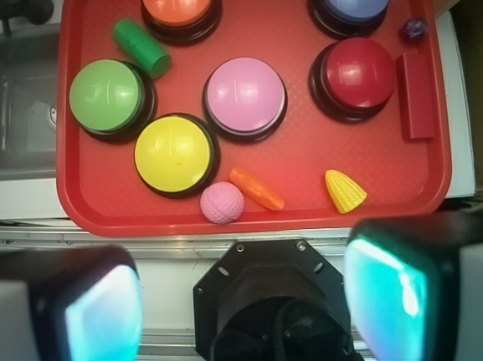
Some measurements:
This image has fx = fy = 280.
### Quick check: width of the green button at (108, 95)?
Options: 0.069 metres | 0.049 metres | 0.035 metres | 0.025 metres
0.069 metres

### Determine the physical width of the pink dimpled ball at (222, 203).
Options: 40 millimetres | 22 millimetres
40 millimetres

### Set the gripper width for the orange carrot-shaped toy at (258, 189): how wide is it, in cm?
2.0 centimetres.

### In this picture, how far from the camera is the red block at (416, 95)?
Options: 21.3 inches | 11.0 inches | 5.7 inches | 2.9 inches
11.0 inches

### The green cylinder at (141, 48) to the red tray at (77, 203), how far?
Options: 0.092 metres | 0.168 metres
0.168 metres

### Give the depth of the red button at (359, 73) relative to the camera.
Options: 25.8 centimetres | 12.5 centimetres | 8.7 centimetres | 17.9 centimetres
25.8 centimetres

